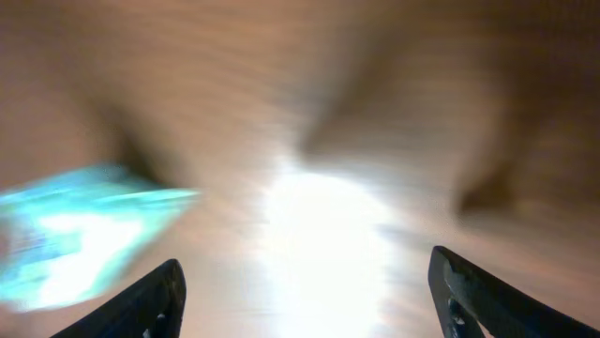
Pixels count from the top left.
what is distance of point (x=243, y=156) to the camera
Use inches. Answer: Somewhere near 5.5 in.
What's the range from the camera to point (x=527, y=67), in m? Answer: I'd estimate 0.085 m.
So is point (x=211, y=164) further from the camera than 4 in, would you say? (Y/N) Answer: Y
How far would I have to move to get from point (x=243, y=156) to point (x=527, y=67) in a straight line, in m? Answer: Somewhere around 0.108 m.
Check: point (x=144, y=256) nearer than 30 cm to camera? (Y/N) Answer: Y
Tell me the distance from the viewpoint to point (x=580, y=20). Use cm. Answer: Around 7.7 cm.
